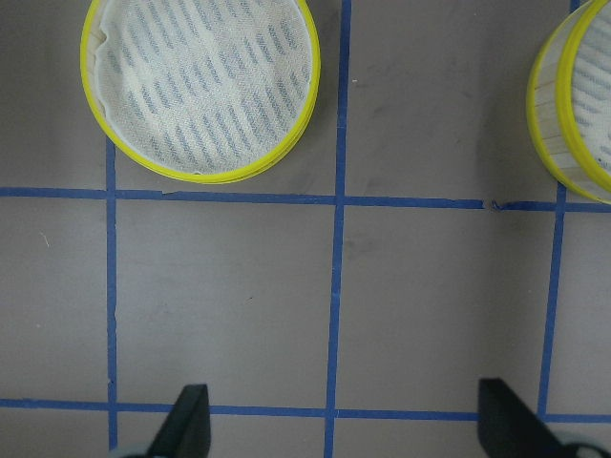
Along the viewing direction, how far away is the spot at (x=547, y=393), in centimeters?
49.6 centimeters
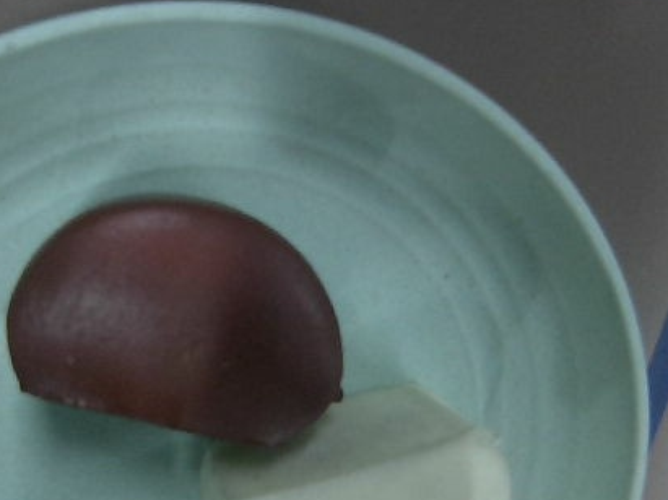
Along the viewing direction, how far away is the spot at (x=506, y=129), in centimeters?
15.3 centimeters
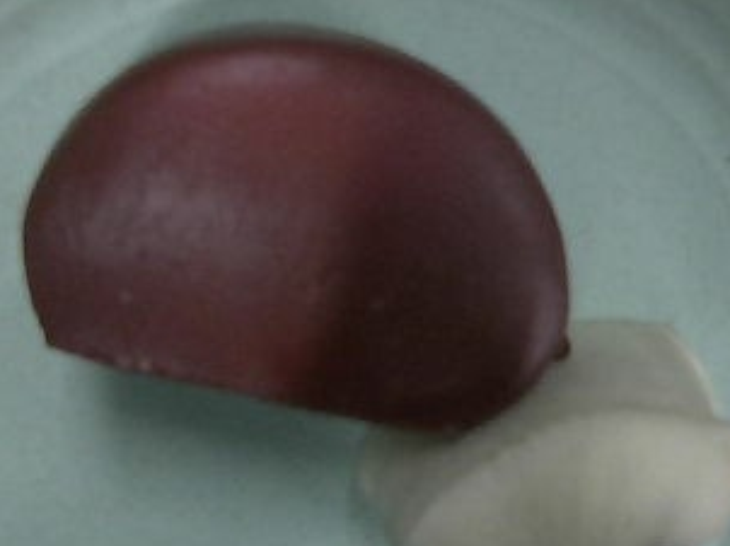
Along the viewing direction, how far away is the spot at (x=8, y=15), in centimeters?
15.6 centimeters
